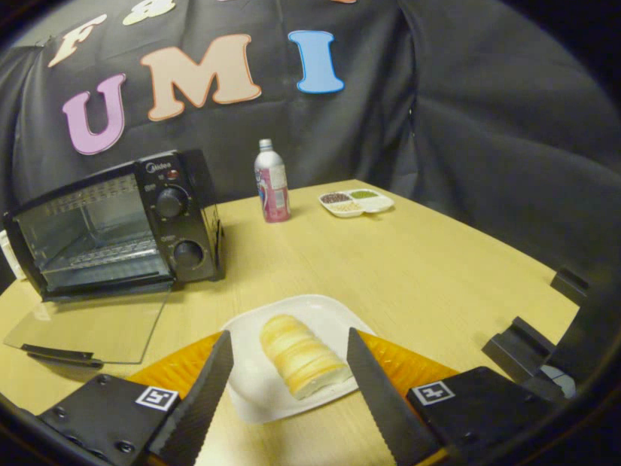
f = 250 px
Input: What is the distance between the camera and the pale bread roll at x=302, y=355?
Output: About 16.7 centimeters from the camera.
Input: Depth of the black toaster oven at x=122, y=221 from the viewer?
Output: I'd estimate 42.3 centimeters.
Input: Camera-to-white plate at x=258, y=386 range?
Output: Approximately 16.7 centimeters.
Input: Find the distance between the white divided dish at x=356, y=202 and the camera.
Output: It's roughly 55.8 centimeters from the lens.
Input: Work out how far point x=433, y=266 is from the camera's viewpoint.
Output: Close to 31.6 centimeters.
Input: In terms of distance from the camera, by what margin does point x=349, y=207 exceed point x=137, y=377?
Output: 46.7 centimeters more distance.
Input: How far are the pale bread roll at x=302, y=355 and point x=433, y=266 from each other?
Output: Somewhere around 24.0 centimeters.
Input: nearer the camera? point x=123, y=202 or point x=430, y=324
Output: Point x=430, y=324 is closest.
